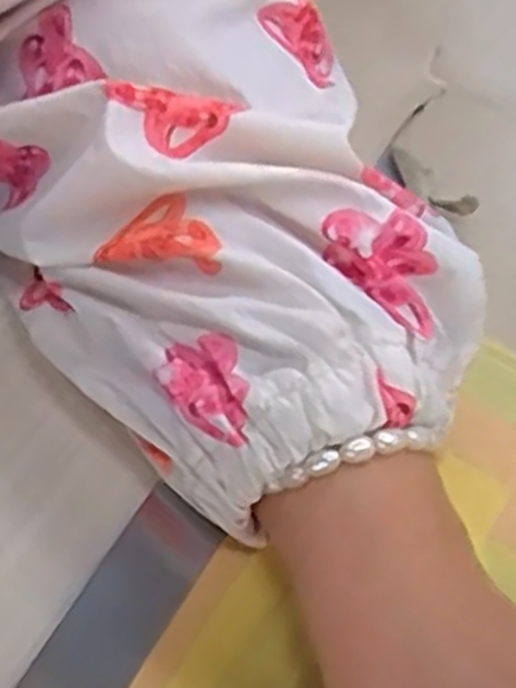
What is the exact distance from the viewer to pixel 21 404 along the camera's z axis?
0.243m

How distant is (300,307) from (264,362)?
1.3 cm

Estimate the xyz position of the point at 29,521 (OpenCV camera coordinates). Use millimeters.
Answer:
(-58, 45, 227)

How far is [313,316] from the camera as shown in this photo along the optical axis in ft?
0.615

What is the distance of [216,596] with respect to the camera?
218 mm

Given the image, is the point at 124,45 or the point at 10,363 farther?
the point at 10,363

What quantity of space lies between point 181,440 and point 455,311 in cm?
6.8

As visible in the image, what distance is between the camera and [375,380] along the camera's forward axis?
0.187 meters

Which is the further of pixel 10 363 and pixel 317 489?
pixel 10 363

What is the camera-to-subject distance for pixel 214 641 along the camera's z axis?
0.211 m

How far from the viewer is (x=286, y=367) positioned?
187 millimetres

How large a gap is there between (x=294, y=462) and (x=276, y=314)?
0.100 feet

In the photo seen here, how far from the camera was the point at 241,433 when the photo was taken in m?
0.188

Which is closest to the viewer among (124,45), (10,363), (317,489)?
(317,489)

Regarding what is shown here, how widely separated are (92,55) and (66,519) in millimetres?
113

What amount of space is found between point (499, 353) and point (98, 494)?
0.118 m

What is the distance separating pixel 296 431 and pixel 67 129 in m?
0.087

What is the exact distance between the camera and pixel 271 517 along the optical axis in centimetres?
19.5

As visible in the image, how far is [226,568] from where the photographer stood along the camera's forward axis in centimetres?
22.3

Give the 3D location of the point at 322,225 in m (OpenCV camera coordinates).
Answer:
(0.013, -0.024, 0.195)

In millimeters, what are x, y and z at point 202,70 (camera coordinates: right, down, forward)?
(-13, -60, 204)

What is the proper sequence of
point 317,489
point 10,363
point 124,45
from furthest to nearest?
point 10,363, point 124,45, point 317,489
